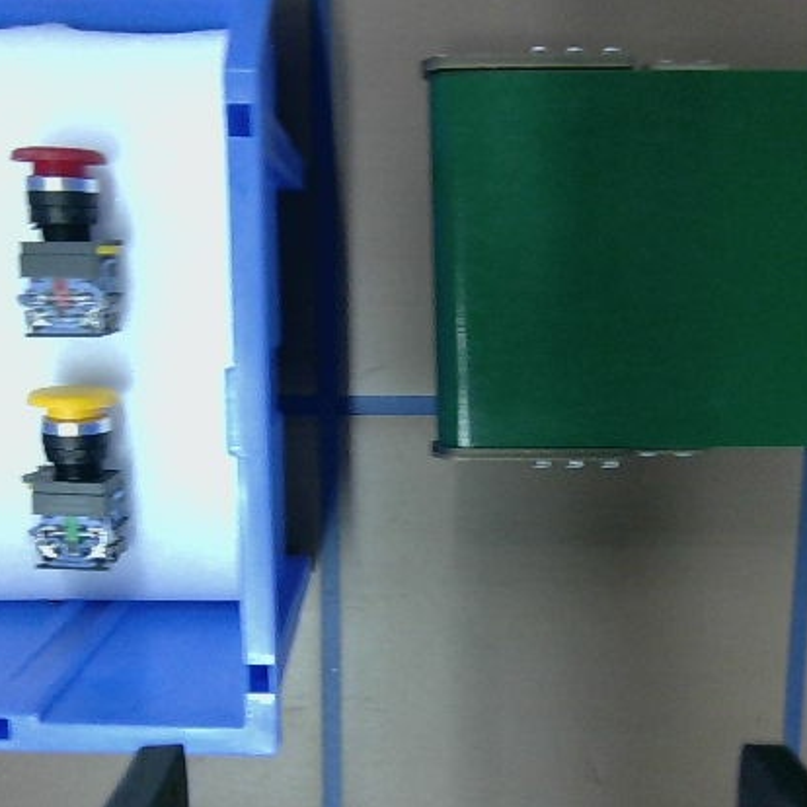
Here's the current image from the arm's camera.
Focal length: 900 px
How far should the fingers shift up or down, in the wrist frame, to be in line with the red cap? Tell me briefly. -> The red cap is 5.7 in up.
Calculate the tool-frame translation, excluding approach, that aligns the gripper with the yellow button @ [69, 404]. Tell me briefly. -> About 6.1 in left and 1.8 in up.
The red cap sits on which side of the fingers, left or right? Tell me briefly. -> My answer: left.
